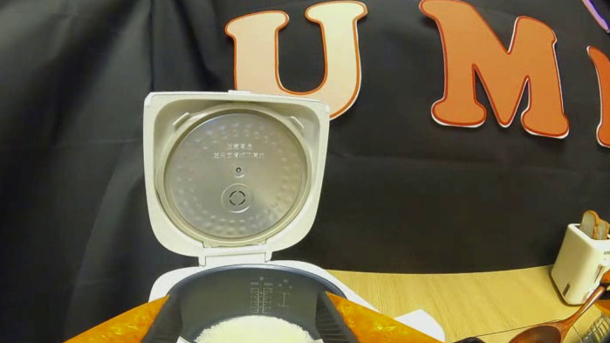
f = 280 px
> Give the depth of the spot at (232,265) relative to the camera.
343 mm
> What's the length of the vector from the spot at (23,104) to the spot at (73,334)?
642 mm
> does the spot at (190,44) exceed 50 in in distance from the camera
No
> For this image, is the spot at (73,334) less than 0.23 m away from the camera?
No
